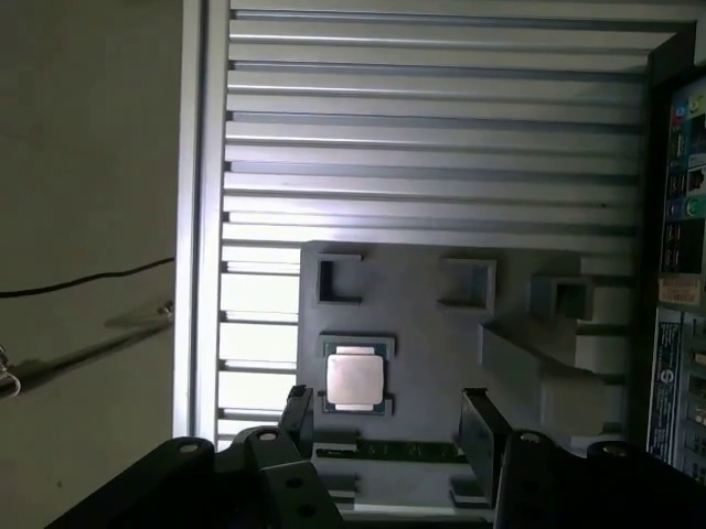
Looking at this photo, what's the depth of the cpu seen at (355, 378) (cm)? Round it.
Answer:
About 33 centimetres.
Depth estimate for the spot at pixel (215, 185), please. Report lengths in cm. Round it.
Answer:
The depth is 34 centimetres.
farther from camera: the spot at pixel (75, 166) than the spot at pixel (324, 23)? Answer yes or no.
Answer:
Yes.
Depth reading at the spot at pixel (65, 303) (cm)? Round it.
Answer:
I'd estimate 119 centimetres.
The spot at pixel (324, 23) to the cpu seen at (355, 378), how far (cm)? Round it.
Answer:
approx 28 centimetres
The spot at pixel (354, 345) is how far from the camera (cm)? Round it.
Answer:
Estimated at 33 centimetres.
Which is nearer to the camera, would you say: the spot at pixel (99, 222) or the spot at pixel (254, 158)?
Answer:
The closer one is the spot at pixel (254, 158).
